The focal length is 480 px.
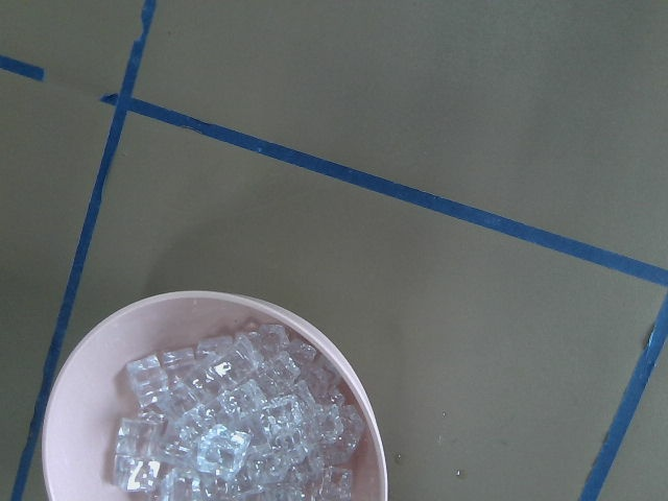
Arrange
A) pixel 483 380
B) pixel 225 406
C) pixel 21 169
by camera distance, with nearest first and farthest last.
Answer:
pixel 225 406 < pixel 483 380 < pixel 21 169

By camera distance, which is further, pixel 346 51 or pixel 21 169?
pixel 21 169

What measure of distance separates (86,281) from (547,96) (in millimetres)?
359

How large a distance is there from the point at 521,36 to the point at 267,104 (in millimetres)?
174

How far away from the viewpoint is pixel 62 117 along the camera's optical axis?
1.217 feet

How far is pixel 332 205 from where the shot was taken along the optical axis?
0.338m

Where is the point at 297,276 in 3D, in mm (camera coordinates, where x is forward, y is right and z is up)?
(346, -27, -19)

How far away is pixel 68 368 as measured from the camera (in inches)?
10.92

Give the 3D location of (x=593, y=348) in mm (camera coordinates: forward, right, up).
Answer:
(314, 168, -65)

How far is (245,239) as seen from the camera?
1.151 ft

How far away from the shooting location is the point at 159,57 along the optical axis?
35.4cm

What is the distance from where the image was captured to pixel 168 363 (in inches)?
13.11

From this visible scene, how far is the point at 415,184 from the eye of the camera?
0.327 metres

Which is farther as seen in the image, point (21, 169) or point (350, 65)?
point (21, 169)

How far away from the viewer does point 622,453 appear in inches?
12.39

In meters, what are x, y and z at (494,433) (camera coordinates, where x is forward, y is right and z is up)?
(0.328, 0.108, -0.126)

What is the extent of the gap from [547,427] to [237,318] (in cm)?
22.0

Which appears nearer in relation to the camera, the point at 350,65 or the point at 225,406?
the point at 225,406

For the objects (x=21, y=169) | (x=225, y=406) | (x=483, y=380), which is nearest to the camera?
(x=225, y=406)

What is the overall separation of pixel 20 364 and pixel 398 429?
0.306m

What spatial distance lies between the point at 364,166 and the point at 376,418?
0.581 feet

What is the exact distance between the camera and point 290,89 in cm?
33.9

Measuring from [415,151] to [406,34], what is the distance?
7.8 centimetres
